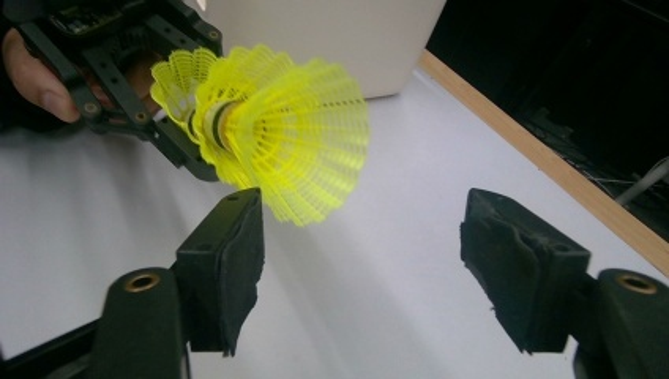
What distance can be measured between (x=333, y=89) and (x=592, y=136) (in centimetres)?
165.7

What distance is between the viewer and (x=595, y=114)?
137.3 cm

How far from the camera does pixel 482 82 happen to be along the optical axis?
1420mm

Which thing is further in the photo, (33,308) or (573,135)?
(573,135)

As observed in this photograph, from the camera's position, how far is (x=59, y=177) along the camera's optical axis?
0.252 meters

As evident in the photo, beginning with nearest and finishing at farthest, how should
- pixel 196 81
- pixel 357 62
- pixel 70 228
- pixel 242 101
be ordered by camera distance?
pixel 242 101, pixel 196 81, pixel 70 228, pixel 357 62

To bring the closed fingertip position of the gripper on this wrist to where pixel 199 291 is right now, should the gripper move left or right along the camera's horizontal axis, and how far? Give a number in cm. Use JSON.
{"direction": "left", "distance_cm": 3.6}

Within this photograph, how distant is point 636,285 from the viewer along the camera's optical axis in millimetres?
63

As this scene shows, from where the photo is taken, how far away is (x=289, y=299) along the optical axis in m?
0.233

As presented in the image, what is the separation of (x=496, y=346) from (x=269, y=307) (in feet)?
0.540

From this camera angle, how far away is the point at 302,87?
0.161 metres

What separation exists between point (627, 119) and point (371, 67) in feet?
4.645

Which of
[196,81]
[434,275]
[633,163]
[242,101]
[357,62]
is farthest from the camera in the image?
[633,163]

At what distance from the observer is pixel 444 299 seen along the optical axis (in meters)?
0.261

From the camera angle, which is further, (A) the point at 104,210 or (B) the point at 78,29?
(A) the point at 104,210

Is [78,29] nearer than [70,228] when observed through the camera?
Yes

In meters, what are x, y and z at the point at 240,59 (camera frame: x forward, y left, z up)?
(0.162, 0.044, 0.061)

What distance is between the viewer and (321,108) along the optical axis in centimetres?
16.7

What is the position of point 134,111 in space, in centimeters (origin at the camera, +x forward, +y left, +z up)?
(17.7, 10.3, 4.0)

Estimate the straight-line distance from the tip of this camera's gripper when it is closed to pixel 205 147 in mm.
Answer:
94

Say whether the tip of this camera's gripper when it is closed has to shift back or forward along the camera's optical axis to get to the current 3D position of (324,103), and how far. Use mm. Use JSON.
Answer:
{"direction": "forward", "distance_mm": 53}

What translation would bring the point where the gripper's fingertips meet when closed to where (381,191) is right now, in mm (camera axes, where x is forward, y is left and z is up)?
(210, -35, 4)

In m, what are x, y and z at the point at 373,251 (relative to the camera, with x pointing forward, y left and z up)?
(0.275, -0.031, -0.050)

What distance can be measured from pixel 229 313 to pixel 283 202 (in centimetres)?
9.9

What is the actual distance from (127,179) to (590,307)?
291mm

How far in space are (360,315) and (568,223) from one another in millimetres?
261

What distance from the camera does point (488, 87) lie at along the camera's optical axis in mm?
1410
